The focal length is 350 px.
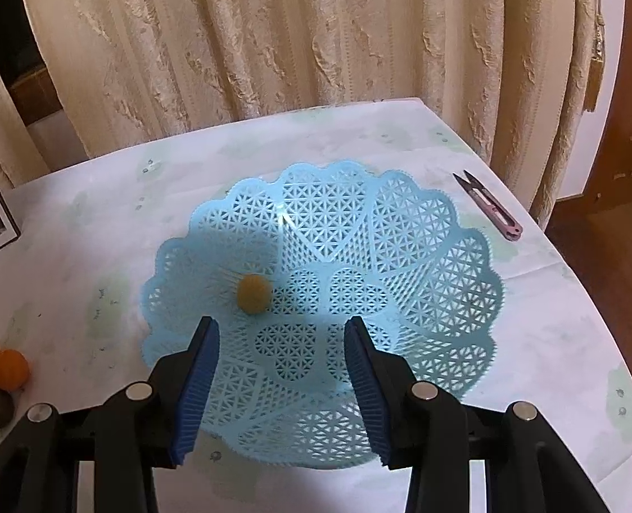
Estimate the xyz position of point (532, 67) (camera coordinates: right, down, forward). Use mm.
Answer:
(498, -405, 573)

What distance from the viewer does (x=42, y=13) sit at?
342 millimetres

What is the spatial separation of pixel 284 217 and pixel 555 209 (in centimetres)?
134.8

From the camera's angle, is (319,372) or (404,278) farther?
(404,278)

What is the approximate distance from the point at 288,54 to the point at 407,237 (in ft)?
1.715

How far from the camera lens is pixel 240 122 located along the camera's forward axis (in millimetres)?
418

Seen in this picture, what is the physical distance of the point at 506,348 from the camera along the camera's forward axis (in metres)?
0.204

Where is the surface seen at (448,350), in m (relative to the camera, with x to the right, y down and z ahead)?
(0.077, 0.054, 0.184)

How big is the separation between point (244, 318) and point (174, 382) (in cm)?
15.9

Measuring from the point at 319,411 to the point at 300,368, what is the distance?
0.111 ft

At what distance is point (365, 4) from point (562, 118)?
55.1cm

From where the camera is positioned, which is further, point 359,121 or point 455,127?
point 455,127

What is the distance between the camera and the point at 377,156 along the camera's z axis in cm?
36.2

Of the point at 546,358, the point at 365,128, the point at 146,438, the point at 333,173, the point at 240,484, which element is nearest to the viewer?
the point at 146,438

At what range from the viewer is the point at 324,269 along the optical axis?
262mm

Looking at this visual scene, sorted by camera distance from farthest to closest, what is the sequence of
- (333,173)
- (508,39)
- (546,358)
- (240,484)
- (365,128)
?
(508,39)
(365,128)
(333,173)
(546,358)
(240,484)

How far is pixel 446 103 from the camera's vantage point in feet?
2.201

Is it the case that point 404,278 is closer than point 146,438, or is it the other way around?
point 146,438

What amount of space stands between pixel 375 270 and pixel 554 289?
15.1 centimetres

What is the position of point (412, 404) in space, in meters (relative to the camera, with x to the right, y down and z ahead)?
(0.024, 0.036, 0.076)

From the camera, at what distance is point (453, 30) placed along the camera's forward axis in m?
0.548

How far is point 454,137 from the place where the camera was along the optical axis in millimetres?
381

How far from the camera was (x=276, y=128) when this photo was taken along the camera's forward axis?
418mm
